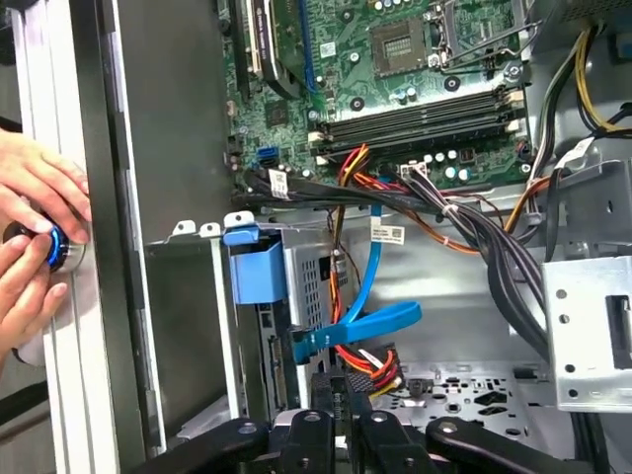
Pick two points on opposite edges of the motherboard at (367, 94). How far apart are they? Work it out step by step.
Real size ≈ 24.6 cm
Edge pixels: (227, 94), (523, 94)
Size in pixels = 523 - 227 = 296 px
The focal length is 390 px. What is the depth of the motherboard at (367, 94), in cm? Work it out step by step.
Distance from the camera = focal length × real size / size in pixels = 390 × 24.6 / 296 = 32.4 cm
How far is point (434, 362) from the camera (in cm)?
32.7
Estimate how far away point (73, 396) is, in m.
0.46
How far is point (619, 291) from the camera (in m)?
0.15
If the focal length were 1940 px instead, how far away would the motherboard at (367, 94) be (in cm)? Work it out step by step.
Distance from the camera = focal length × real size / size in pixels = 1940 × 24.6 / 296 = 161.2 cm
